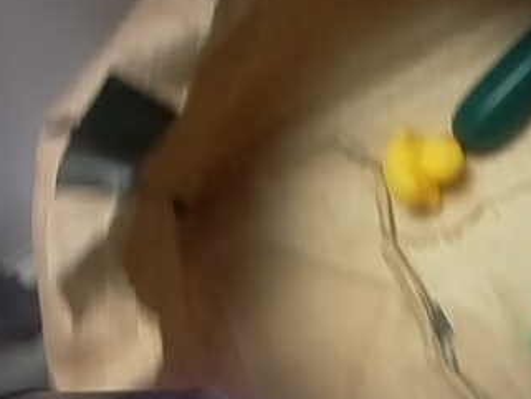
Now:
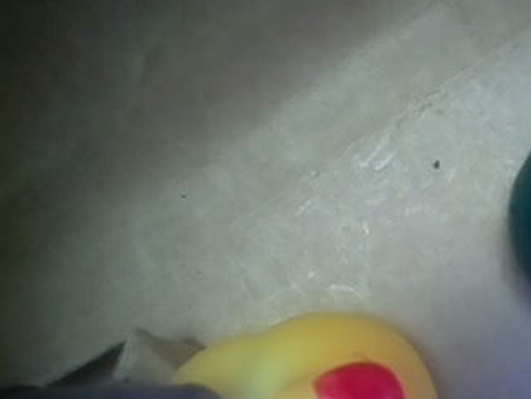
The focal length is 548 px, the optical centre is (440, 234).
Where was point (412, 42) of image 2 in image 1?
[451, 82]
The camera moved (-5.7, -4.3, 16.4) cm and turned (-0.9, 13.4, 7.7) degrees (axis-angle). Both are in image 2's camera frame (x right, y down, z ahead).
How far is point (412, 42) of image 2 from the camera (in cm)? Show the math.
Same point in image 1: (451, 82)
Lens distortion: small
Corrected for the turn = (451, 82) rotated by (0.9, -13.4, -7.7) degrees = (299, 77)
Disparity in x = 299 - 412 = -113 px
Pixels from centre = 299 - 440 = -141 px
Depth = (focal length * move right - pixels from centre * move ahead) / disparity = (548 * (-5.7) - (-141) * 16.4) / (-113) = (-3123.6 - (-2312.4)) / (-113) = -811.2 / (-113) = 7.2 cm
